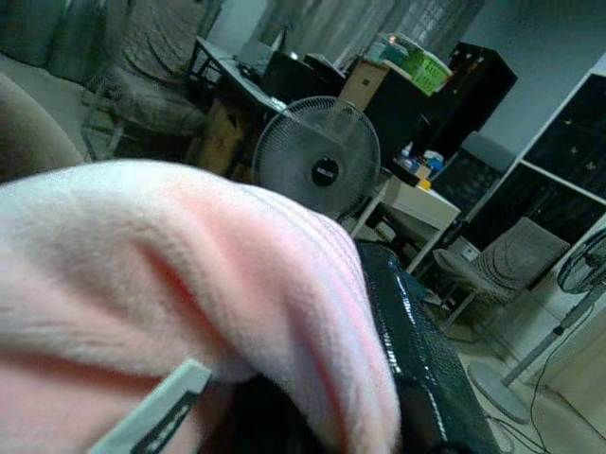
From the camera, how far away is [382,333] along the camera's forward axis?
6.3cm

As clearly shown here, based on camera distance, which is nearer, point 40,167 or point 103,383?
point 103,383

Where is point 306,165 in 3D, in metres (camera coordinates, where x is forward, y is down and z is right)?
(1.203, -0.192, 0.001)

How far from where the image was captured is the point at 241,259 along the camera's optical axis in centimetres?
5.8

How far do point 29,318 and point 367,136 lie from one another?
1277mm

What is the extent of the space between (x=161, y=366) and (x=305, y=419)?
2.3cm

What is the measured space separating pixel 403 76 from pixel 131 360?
1.417m

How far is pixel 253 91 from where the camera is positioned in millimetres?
1332

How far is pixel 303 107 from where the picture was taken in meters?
1.140

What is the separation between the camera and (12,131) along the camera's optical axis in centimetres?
50.9

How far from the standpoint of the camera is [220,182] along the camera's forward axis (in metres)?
0.063

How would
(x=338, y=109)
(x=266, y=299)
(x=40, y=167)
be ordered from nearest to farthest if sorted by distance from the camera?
1. (x=266, y=299)
2. (x=40, y=167)
3. (x=338, y=109)

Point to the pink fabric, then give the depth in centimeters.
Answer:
(190, 275), 5.7 centimeters

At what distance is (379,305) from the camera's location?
0.065 meters

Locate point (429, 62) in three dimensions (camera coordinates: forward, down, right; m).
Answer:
(1.310, -0.564, 0.422)

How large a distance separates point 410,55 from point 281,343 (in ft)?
4.793

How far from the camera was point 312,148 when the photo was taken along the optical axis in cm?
119.2

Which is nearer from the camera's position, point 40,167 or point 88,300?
point 88,300
